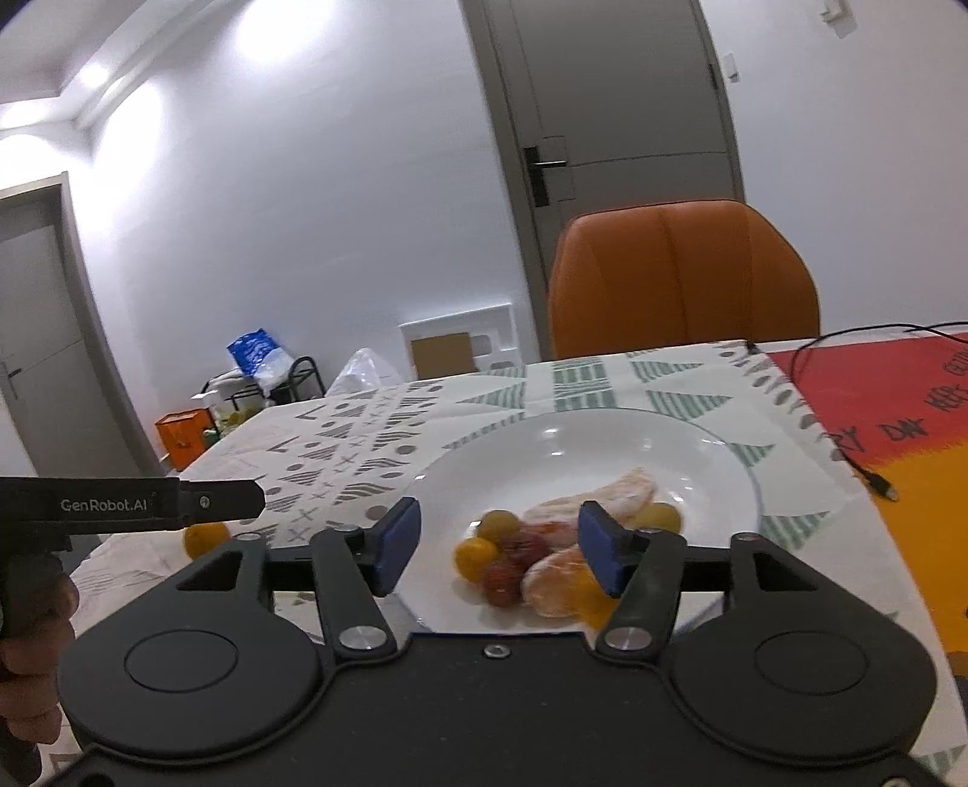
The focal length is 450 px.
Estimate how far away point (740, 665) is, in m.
0.046
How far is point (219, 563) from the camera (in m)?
0.074
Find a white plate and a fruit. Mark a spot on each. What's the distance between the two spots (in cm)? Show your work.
White plate: at (542, 457), depth ≈ 32.1 cm
Fruit: at (472, 556), depth ≈ 23.8 cm
Difference across the image ≈ 6.4 cm
Depth difference = 32.1 − 23.8 = 8.3 cm
Straight-line distance = √(difference across the image² + depth difference²) = √(6.4² + 8.3²) = 10.5 cm
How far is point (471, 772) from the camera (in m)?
0.035
